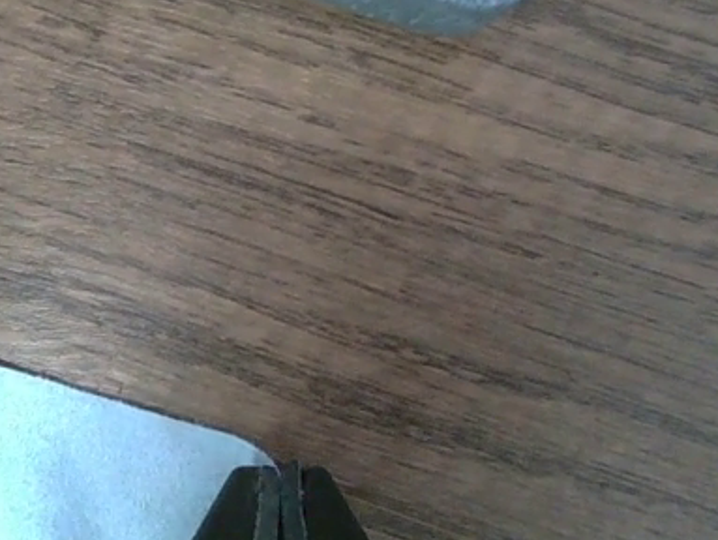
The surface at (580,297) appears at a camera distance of 100 millimetres.
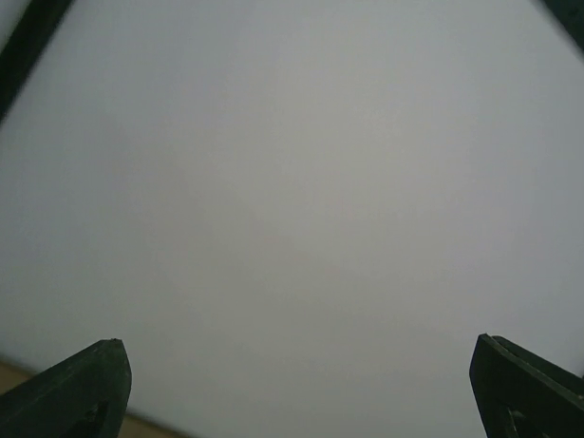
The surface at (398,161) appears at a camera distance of 593 millimetres.
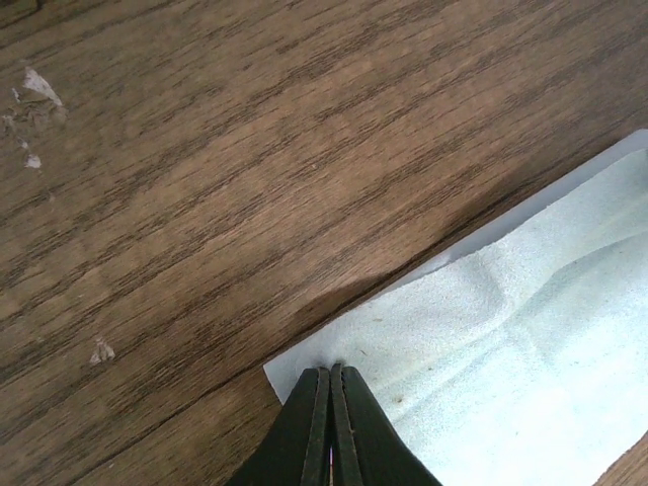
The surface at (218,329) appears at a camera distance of 98 millimetres.
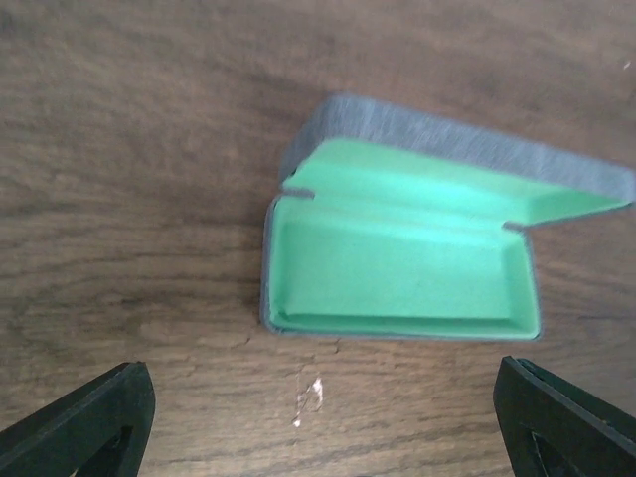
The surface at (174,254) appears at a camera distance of 177 millimetres.
